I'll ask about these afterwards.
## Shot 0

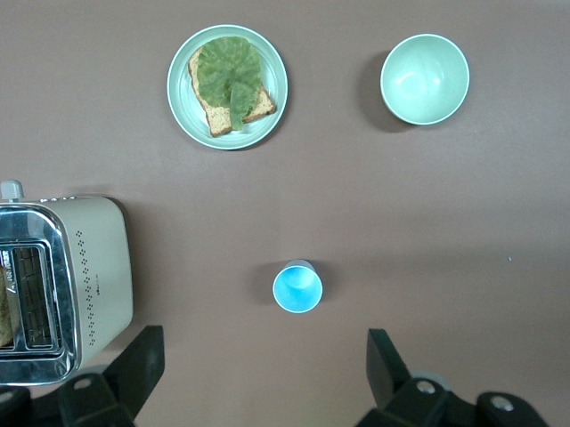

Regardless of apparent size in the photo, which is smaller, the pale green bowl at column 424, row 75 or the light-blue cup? the light-blue cup
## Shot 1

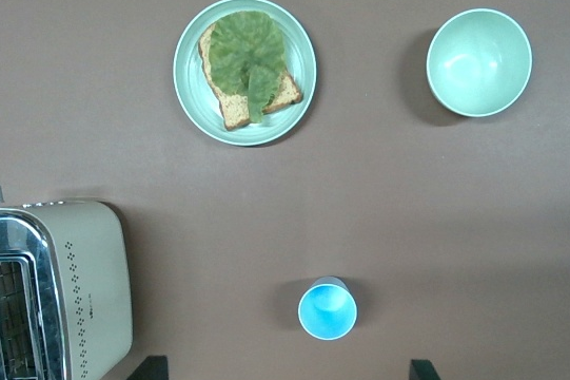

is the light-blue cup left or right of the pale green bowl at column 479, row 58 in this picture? left
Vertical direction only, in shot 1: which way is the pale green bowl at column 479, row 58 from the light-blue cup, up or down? up
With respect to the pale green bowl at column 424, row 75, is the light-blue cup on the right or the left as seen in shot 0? left
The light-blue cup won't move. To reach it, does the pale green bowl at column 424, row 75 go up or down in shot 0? down
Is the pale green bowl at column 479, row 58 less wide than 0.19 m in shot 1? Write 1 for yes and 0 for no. 1
